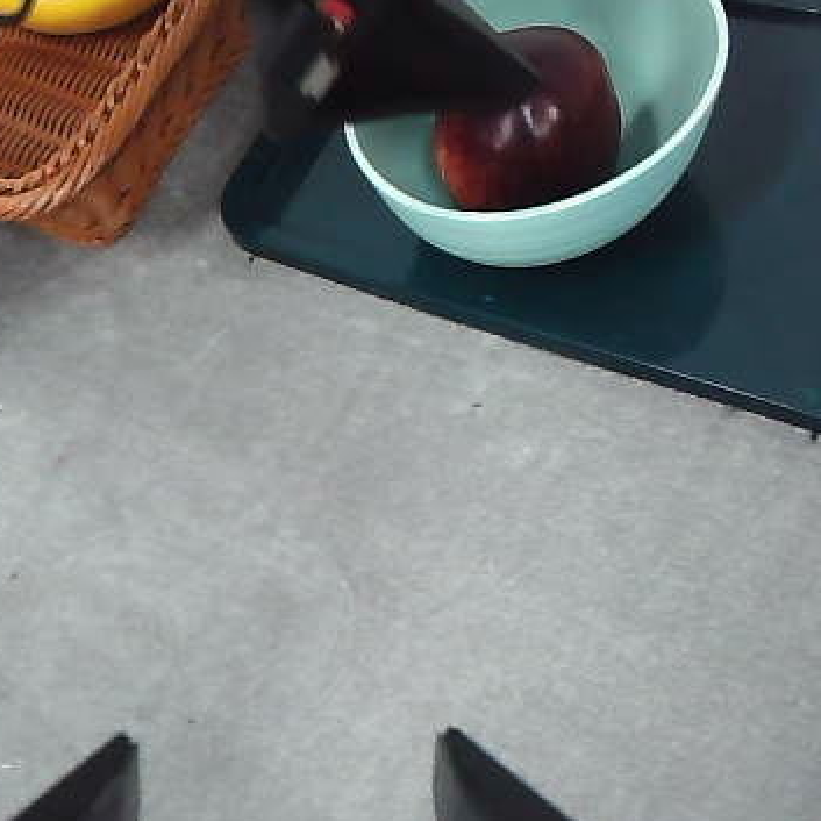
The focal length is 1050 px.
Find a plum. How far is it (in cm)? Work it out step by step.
Position in the image: (543, 112)
Opposite edges: (433, 150), (611, 90)
Size in pixels = sqrt((611 - 433)**2 + (150 - 90)**2) = 188 px
Actual size ~ 5.8 cm
Depth = focal length * actual size / size in pixels = 1050 * 5.8 / 188 = 32.4 cm
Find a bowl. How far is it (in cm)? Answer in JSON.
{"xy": [636, 80], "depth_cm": 36.1}
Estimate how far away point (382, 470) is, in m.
0.361
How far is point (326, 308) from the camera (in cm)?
39.8
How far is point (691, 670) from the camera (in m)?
0.301
